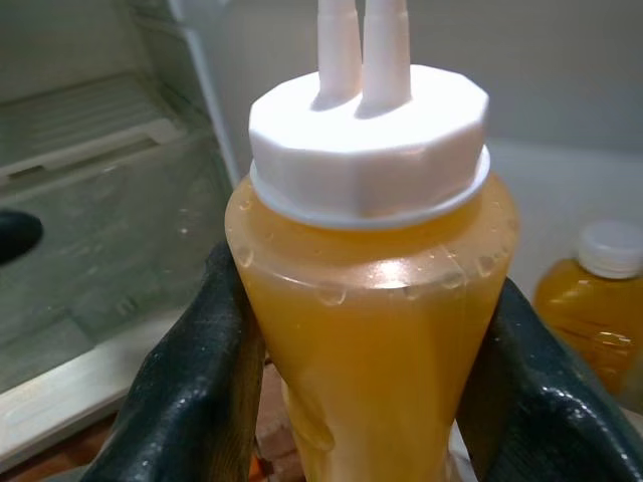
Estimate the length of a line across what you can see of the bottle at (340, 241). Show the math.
True size ≈ 4.5 cm
Endpoints: (228, 241), (515, 241)
Size in pixels = 515 − 228 = 287 px
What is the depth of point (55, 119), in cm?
50.1
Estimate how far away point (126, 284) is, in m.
0.513
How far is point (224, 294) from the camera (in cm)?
6.6
